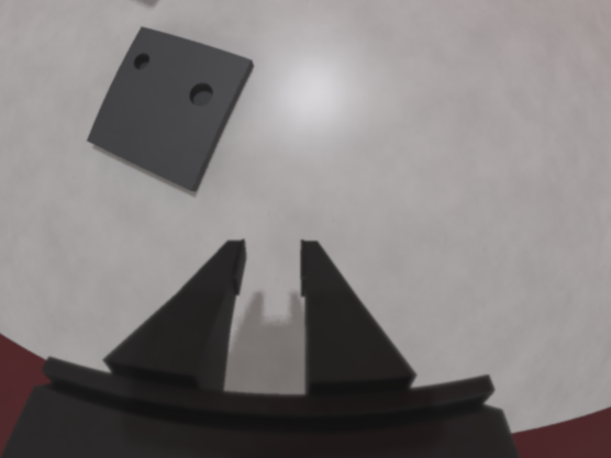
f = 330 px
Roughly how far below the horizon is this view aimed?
~84 deg
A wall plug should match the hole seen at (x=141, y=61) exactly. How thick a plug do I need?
~0.02 m
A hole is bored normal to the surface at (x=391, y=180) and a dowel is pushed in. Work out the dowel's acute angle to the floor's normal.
~0 deg
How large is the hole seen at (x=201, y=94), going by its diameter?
~0.02 m
